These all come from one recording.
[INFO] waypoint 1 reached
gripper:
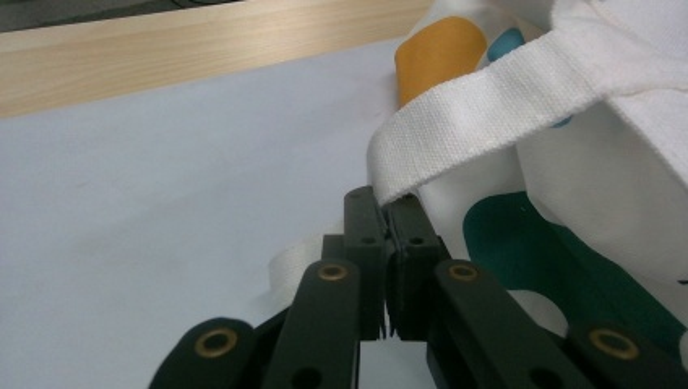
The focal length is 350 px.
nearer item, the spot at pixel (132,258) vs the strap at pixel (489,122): the strap at pixel (489,122)
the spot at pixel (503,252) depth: 18.3 cm
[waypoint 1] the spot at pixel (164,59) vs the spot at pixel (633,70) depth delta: 17.4 cm
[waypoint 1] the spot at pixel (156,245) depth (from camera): 17.8 cm
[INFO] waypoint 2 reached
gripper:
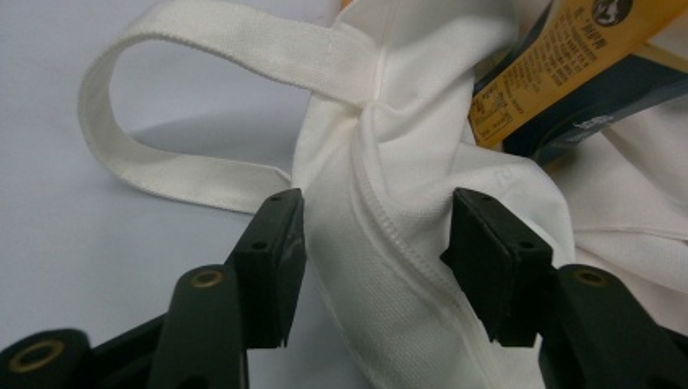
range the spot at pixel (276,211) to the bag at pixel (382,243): 2.8 cm
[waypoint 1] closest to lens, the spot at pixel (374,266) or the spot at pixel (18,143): the spot at pixel (374,266)
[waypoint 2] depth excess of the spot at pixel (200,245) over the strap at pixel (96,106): 3.4 cm
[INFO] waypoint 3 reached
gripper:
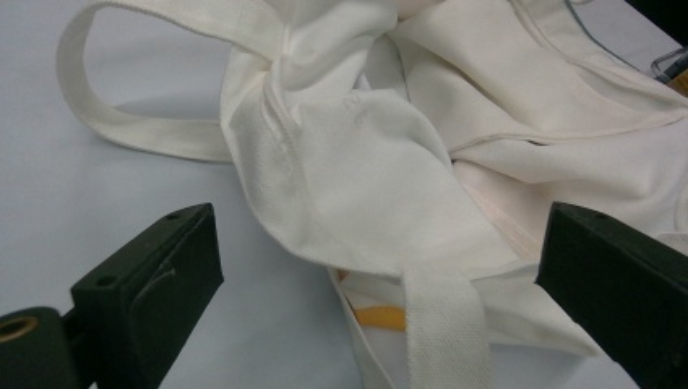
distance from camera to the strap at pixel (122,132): 19.5 cm
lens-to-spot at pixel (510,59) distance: 24.2 cm
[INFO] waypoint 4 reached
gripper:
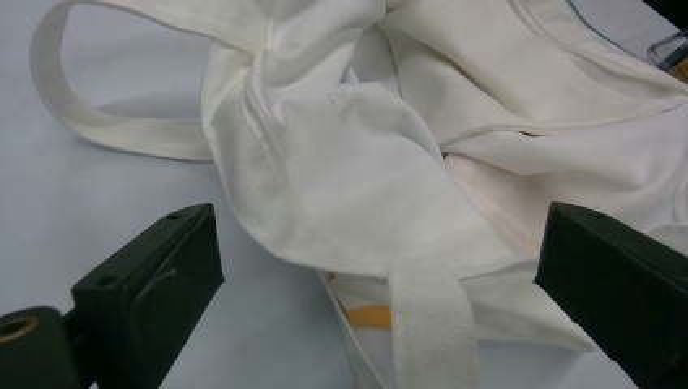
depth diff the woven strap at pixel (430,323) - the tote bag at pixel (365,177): -6.2 cm
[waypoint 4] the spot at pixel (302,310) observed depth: 17.7 cm
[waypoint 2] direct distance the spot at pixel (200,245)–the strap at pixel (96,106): 6.9 cm
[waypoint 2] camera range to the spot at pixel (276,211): 8.8 cm
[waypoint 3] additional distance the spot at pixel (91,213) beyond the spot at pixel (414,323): 7.5 cm
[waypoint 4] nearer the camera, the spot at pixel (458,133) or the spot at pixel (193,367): the spot at pixel (193,367)
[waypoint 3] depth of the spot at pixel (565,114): 23.1 cm
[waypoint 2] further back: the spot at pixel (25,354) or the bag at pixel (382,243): the bag at pixel (382,243)
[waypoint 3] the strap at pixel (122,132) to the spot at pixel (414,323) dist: 18.5 cm
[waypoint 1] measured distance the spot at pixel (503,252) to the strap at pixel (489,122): 11.6 cm
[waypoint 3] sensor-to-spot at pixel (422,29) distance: 24.1 cm
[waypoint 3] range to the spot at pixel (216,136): 20.2 cm
